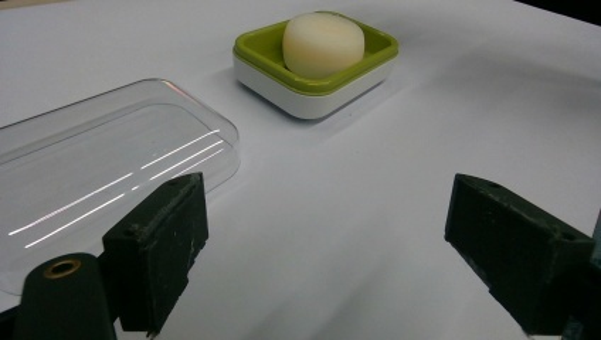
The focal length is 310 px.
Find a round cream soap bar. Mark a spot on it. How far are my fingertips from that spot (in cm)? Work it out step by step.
Where the fingertips would meet: at (326, 190), depth ≈ 11.4 cm
Round cream soap bar: at (323, 40), depth ≈ 23.4 cm
Ahead = object depth - fingertip depth = 23.4 - 11.4 = 12.0 cm
Right of the fingertips ≈ 0.8 cm
Down from the fingertips ≈ -10.7 cm
Straight-line distance = √(ahead² + right² + down²) = √(12.0² + 0.8² + (-10.7)²) = 16.1 cm
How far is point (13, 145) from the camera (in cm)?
19.1
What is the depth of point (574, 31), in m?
0.454
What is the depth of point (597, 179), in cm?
23.3
